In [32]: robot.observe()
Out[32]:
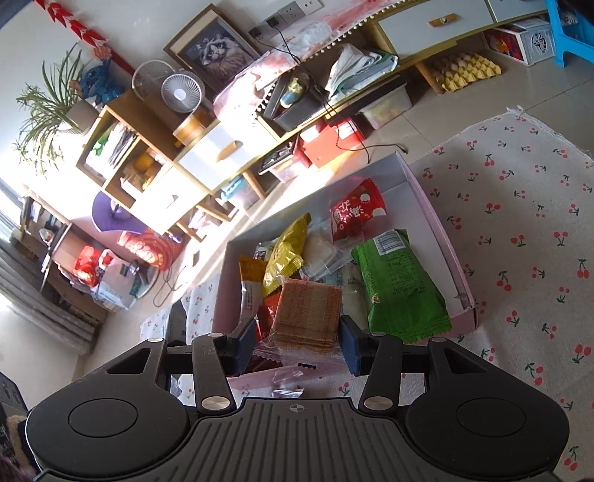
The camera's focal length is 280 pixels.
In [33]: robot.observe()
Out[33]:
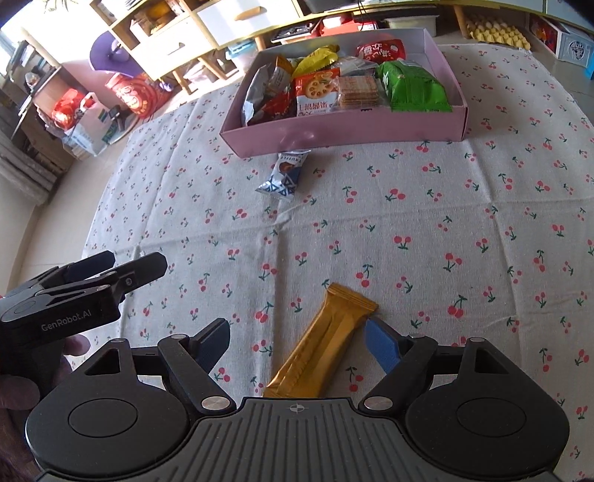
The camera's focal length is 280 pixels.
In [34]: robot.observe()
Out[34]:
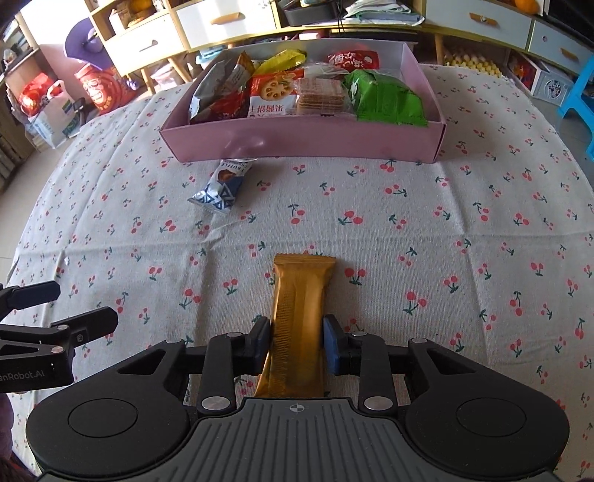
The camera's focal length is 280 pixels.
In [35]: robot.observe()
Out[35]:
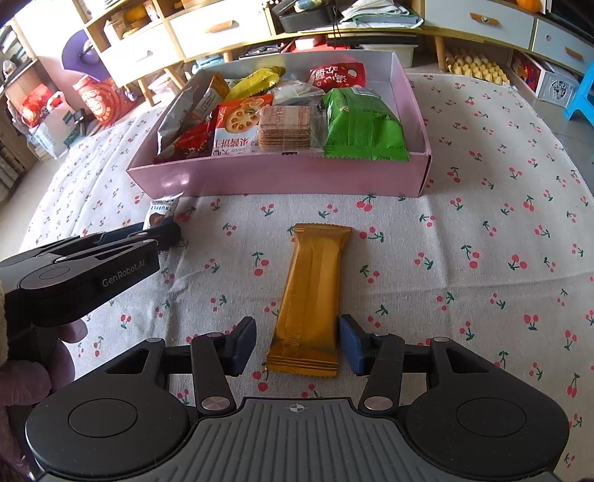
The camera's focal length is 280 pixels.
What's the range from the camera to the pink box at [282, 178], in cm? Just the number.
20.0
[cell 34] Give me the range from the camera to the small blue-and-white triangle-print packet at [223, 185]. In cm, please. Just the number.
21.0
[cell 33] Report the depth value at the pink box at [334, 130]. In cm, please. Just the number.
24.6
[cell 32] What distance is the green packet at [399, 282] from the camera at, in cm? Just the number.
17.3
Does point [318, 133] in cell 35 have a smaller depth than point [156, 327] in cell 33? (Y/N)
Y
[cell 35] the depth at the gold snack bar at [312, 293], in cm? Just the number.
15.9
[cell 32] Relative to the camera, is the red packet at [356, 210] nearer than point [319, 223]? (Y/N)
Y
